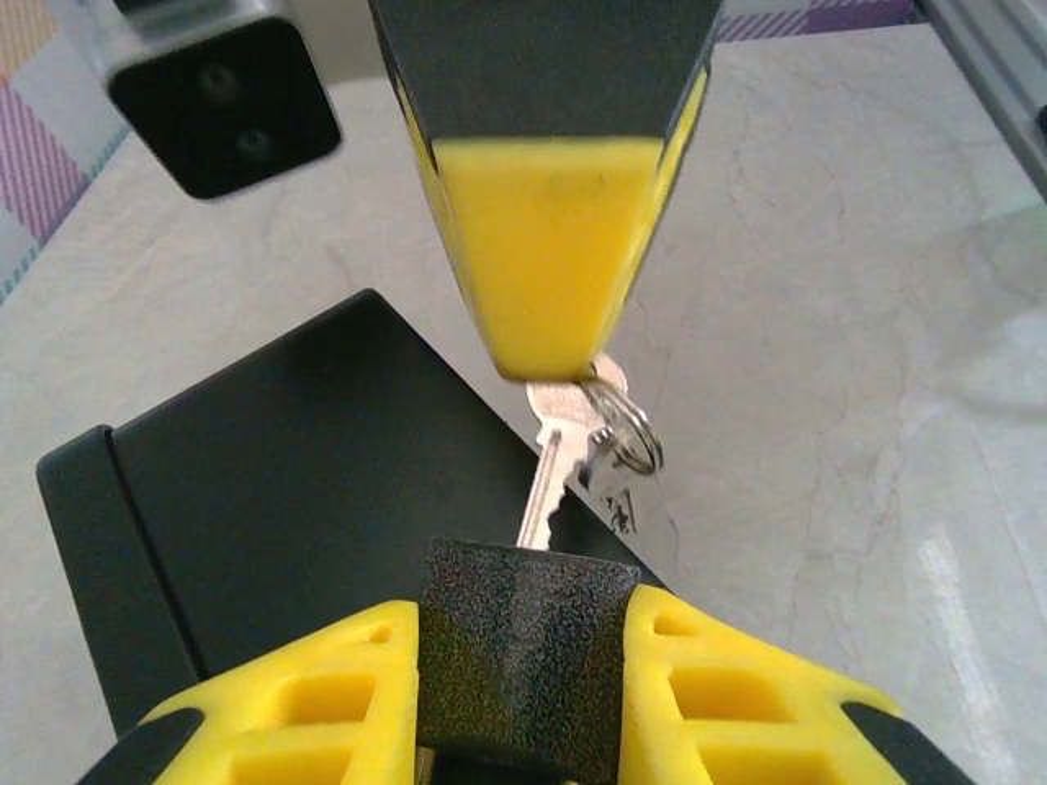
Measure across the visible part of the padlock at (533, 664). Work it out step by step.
Actual size ≈ 2.3 cm
Edge pixels: (420, 651), (620, 674)
Size in pixels = √((620 − 420)² + (674 − 651)²) = 201 px
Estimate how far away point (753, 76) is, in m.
0.51
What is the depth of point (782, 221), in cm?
40.7
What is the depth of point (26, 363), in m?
0.42
